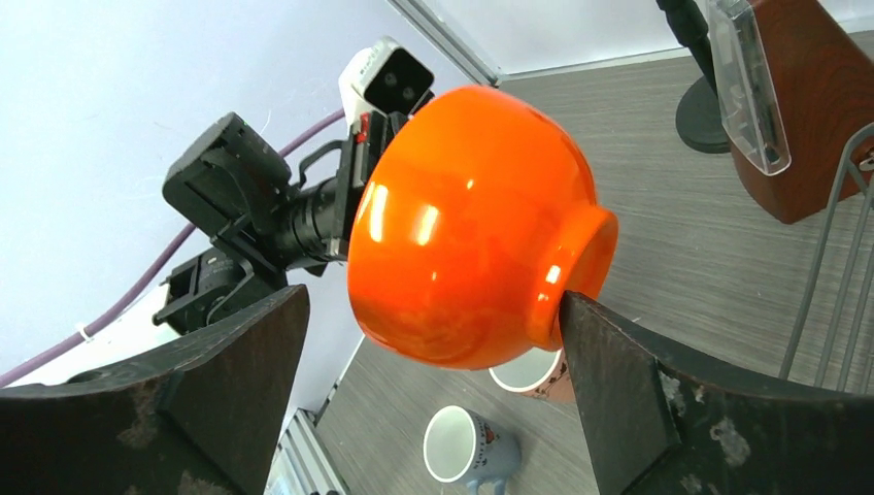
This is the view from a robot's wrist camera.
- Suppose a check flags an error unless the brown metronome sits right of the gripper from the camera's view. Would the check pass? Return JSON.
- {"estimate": "yes"}
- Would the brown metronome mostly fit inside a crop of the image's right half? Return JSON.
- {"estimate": "yes"}
